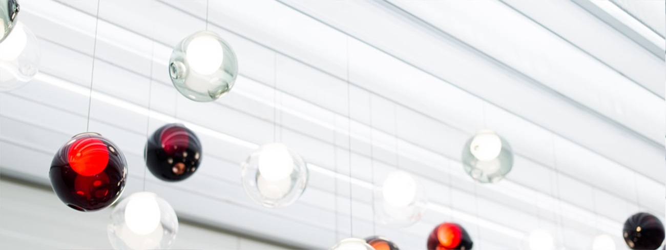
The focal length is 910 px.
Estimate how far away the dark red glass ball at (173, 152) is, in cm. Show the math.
Opposite edges: (173, 123), (173, 182)
Physical size ≈ 29.4 cm
Size in the image = 182 - 123 = 59 px
Depth = focal length · physical size / size in the image = 910 · 29.4 / 59 = 453.5 cm
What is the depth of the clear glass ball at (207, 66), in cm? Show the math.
Opposite edges: (203, 30), (203, 102)
Physical size ≈ 30.9 cm
Size in the image = 102 - 30 = 72 px
Depth = focal length · physical size / size in the image = 910 · 30.9 / 72 = 390.5 cm
